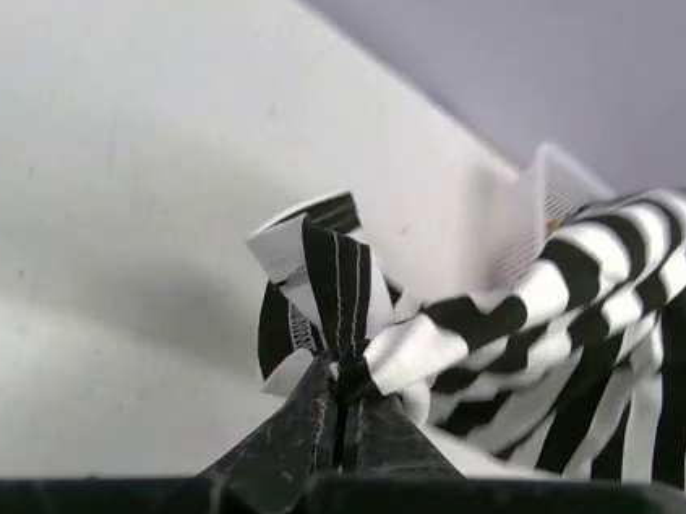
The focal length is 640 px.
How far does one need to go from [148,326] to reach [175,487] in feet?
1.673

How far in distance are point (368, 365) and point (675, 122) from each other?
2.905ft

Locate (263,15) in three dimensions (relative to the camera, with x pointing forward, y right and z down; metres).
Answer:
(0.721, -0.086, -0.264)

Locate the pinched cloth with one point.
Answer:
(328, 289)

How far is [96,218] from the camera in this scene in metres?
0.525

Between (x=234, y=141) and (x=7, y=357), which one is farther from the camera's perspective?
(x=234, y=141)

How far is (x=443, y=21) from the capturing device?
77.9 cm

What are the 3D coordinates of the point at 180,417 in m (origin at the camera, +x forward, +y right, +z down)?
(0.516, -0.132, 0.131)

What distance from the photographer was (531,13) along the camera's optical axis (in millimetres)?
751

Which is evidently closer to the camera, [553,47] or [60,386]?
[60,386]

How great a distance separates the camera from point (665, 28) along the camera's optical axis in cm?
73.7

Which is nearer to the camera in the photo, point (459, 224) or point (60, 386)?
point (60, 386)

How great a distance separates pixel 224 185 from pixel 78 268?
165 mm

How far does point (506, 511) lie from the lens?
0.032 meters

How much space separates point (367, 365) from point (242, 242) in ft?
1.599

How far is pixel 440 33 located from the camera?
794mm

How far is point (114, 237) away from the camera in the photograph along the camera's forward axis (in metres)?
0.529

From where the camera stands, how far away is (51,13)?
557 millimetres
